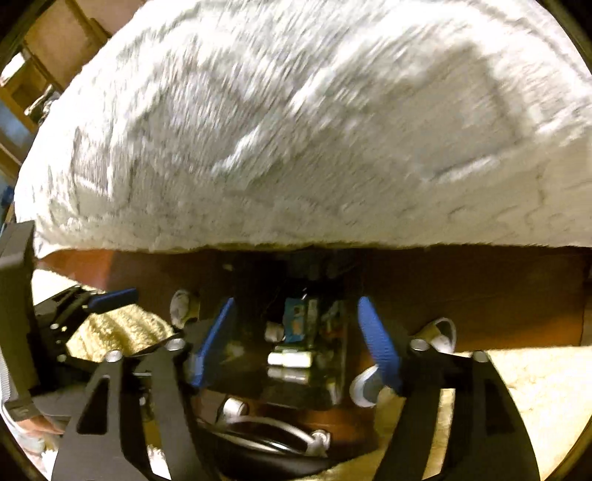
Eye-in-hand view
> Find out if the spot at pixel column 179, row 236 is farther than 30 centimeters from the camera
No
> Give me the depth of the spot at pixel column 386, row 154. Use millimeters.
About 75 millimeters
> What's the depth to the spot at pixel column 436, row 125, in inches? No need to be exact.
About 2 inches
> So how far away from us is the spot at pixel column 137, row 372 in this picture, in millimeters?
About 64 millimeters
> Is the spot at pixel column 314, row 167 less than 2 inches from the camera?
No
